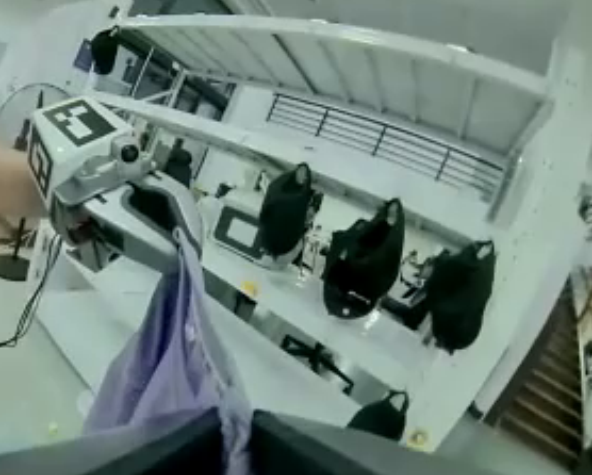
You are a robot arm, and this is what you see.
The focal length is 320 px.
- Which object, pixel <216, 254> or pixel <179, 54>, has more distance to the camera?
- Pixel <179, 54>
- For this photo, is pixel <480, 305> or pixel <52, 7> closer to the camera?
- Pixel <480, 305>
- am i right that pixel <122, 171> is further from camera than pixel <324, 54>
Write 1 for yes and 0 for no.
- 0
- Camera distance of pixel <420, 224>?
- 92.1 cm
- Report the point-to-point distance between pixel <216, 254> and pixel <179, 54>.
- 110.6 cm
